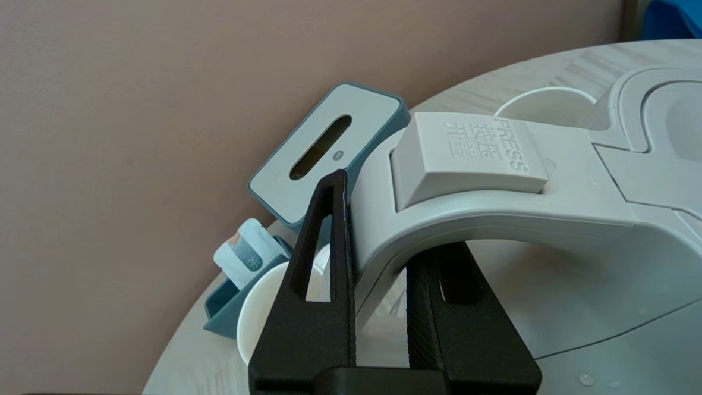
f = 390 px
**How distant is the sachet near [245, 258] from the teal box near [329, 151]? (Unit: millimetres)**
161mm

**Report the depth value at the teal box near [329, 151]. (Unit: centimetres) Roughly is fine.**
Close to 41cm.

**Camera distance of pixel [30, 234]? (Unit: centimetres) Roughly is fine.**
Roughly 39cm from the viewpoint.

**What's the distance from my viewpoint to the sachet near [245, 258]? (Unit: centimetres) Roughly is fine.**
Around 45cm.

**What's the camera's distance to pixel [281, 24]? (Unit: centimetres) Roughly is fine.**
About 40cm from the camera.

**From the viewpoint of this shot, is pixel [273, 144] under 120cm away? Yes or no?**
yes

